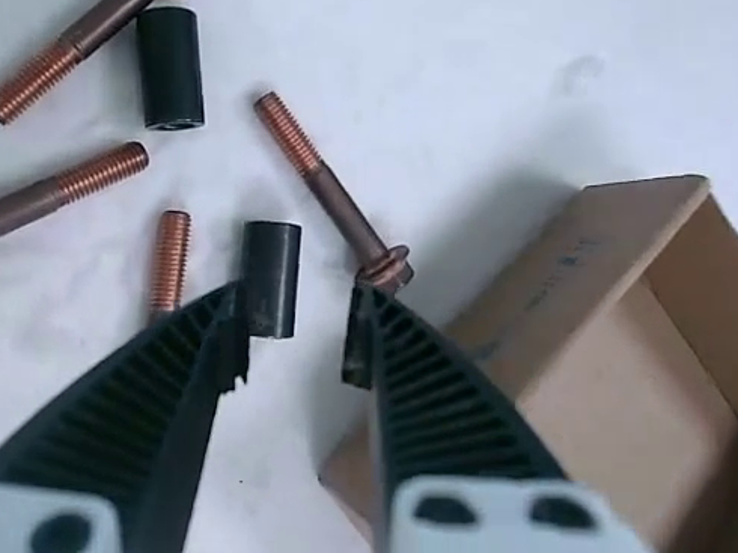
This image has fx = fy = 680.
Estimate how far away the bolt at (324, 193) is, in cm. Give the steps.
Physical size ≈ 7.2 cm
Opposite edges: (256, 113), (402, 286)
Size in pixels = √((402 − 256)² + (286 − 113)²) = 226 px
Distance from the camera = focal length × physical size / size in pixels = 680 × 7.2 / 226 = 21.7 cm
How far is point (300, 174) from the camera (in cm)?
21.6
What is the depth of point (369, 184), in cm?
23.0
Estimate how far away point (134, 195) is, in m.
0.200
